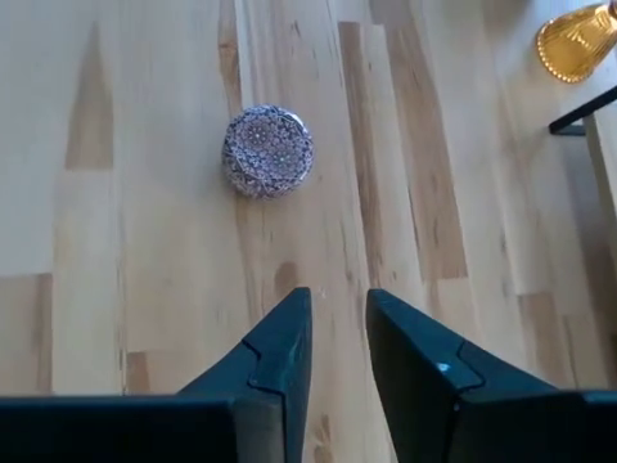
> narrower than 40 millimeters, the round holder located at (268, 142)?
Nope.
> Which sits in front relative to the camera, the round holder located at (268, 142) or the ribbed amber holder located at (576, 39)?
That's the round holder.
